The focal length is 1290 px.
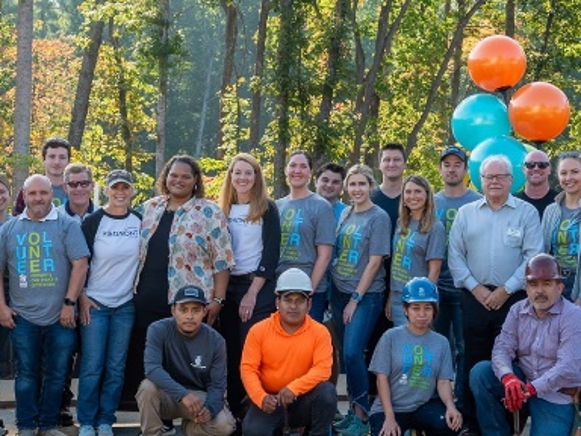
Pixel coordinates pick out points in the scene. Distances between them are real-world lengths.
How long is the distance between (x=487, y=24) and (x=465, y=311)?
25057 mm

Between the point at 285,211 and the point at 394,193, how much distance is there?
92 cm

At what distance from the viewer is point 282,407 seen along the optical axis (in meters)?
8.33

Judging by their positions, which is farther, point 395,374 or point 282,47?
point 282,47

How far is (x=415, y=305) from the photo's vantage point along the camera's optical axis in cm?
855

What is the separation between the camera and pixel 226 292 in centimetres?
912

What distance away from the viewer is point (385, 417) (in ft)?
27.6

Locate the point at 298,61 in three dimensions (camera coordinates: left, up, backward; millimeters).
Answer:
(-130, 2577, -21385)

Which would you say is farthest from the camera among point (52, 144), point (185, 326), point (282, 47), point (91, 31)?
point (91, 31)

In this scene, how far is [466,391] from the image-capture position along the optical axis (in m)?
9.18

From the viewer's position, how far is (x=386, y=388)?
27.7ft

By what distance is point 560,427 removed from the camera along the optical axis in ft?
27.4

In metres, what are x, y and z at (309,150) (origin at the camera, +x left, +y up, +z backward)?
(-0.30, 1.10, -21.20)

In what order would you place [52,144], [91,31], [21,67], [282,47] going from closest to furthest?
[52,144], [21,67], [282,47], [91,31]

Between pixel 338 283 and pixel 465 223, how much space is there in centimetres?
103

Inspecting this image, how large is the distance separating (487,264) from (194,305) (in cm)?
212

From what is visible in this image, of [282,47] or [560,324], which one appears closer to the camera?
[560,324]

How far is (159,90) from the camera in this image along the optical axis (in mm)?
28064

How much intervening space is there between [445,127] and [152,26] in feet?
47.7

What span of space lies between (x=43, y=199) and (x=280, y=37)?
12.6 metres

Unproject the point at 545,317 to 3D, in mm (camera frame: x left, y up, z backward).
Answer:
(-1642, -643, -8506)

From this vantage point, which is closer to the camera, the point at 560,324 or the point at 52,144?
the point at 560,324

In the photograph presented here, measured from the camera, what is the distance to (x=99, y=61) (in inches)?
1262
